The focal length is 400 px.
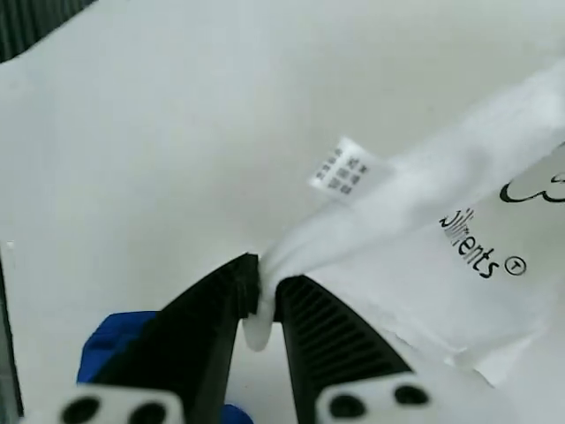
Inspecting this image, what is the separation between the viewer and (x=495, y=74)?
283 millimetres

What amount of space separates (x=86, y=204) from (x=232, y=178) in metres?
0.177

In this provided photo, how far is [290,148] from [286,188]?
1.34 inches

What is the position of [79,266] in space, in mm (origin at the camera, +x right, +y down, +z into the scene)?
(-214, 58, 424)

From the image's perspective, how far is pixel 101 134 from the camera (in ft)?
1.389

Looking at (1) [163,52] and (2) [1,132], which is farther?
(2) [1,132]

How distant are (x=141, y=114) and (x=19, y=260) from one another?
22.8 centimetres

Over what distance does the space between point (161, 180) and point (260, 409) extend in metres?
0.228

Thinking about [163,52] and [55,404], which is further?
[163,52]

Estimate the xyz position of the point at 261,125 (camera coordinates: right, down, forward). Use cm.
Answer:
(-1.8, -7.6, 35.2)

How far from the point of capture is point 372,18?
31.8 cm

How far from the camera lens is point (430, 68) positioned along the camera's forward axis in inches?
11.82

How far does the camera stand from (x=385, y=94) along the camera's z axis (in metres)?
0.312

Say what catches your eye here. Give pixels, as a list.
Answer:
- shirt (424, 222)

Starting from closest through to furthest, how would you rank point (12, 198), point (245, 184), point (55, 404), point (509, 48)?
point (55, 404) → point (509, 48) → point (245, 184) → point (12, 198)

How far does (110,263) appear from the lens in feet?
1.339

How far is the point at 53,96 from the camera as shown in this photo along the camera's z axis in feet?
1.489

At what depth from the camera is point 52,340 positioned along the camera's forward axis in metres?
0.431
